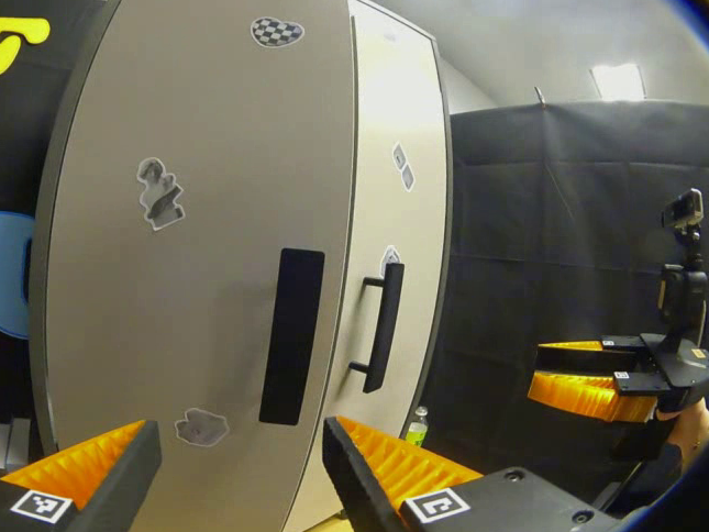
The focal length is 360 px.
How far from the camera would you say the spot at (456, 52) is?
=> 193.3 centimeters
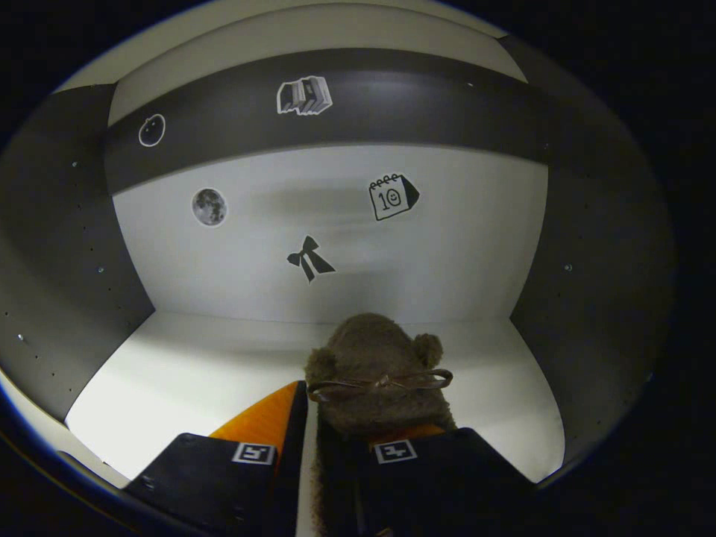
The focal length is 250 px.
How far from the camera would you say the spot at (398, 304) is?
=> 24.2 centimeters
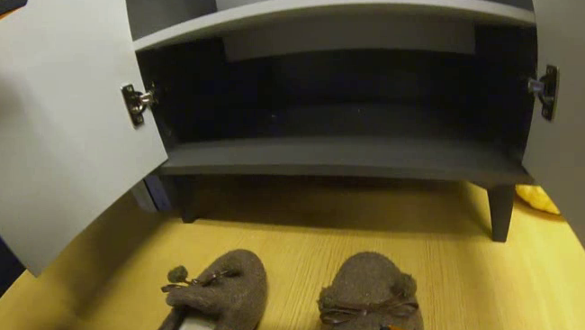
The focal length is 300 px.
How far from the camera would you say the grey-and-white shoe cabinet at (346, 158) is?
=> 31.5 centimeters
